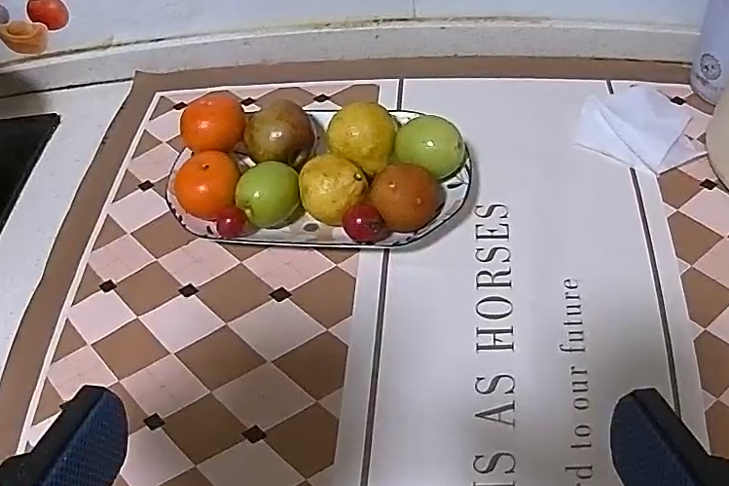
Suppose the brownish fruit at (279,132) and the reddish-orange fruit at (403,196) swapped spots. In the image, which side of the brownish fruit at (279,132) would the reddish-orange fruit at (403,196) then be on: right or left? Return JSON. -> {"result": "left"}
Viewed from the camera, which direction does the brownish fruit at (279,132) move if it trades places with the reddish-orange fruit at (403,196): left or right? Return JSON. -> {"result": "right"}
